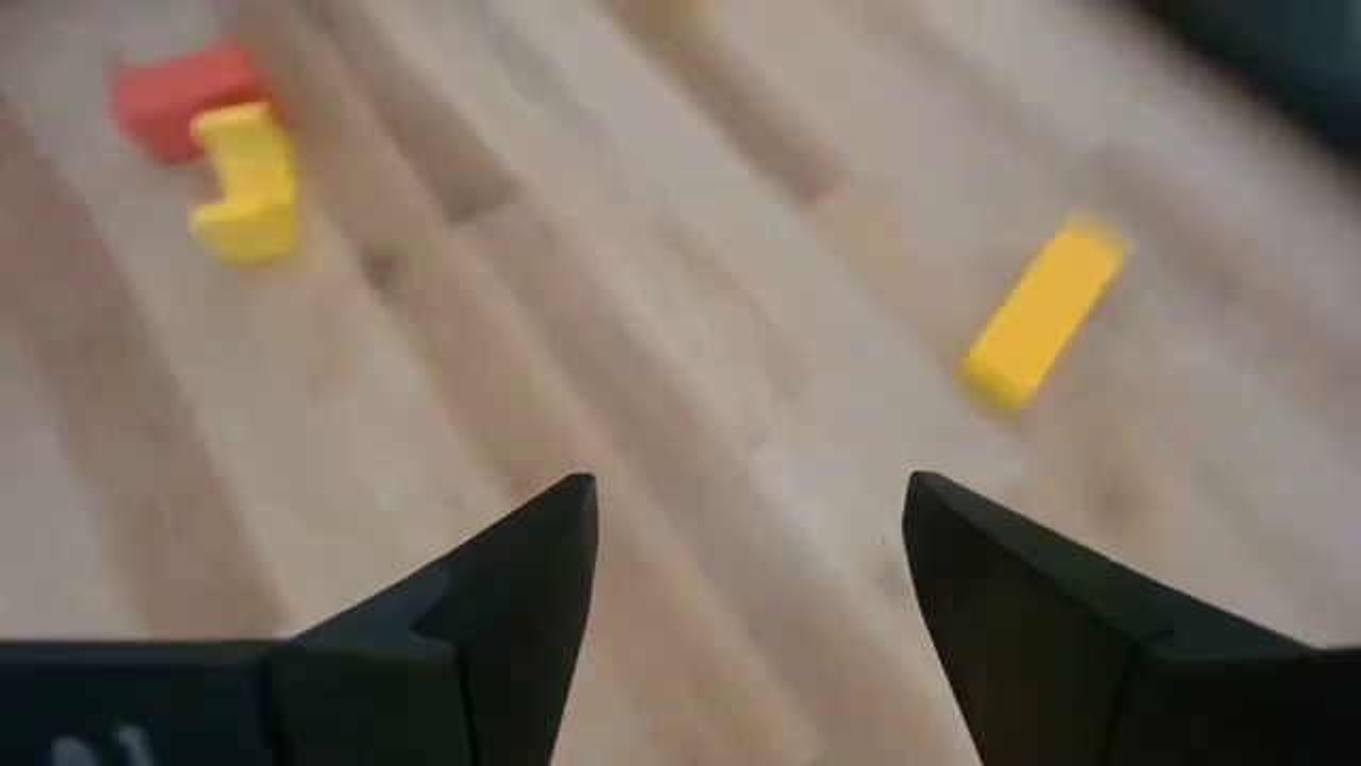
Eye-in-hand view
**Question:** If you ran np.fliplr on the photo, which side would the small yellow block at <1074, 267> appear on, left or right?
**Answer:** left

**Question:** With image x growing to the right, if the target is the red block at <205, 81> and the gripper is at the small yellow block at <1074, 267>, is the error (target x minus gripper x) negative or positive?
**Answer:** negative

